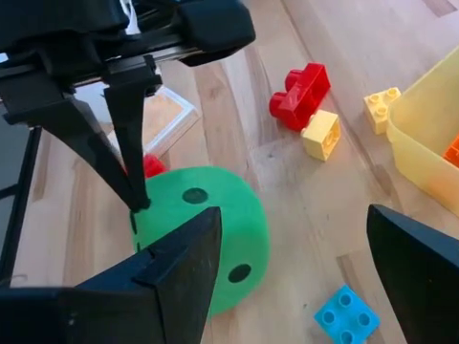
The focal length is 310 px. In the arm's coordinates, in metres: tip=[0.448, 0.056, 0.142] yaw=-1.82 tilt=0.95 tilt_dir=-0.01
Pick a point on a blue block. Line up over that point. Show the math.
Blue block: pixel (346, 315)
Spot straight below the gripper: (345, 291)
Gap right in the picture ≈ -0.001 m
Gap up in the picture ≈ -0.015 m
Picture right, in the arm's axes = (cos(yaw), sin(yaw)) = (cos(-1.82), sin(-1.82)) = (-0.247, -0.969)
Picture up, in the arm's axes = (-sin(yaw), cos(yaw)) = (0.969, -0.247)
Move = gap right × picture right + gap up × picture up = -0.001 × (-0.247, -0.969) + (-0.015) × (0.969, -0.247) = (-0.014, 0.005) m
Goal = tip + move = (0.448, 0.056) + (-0.014, 0.005) = (0.434, 0.061) m
Distance to move = √((-0.014)² + 0.005²) = 0.015 m
Lined up already (within 0.02 m)? 0.015 < 0.02, so yes
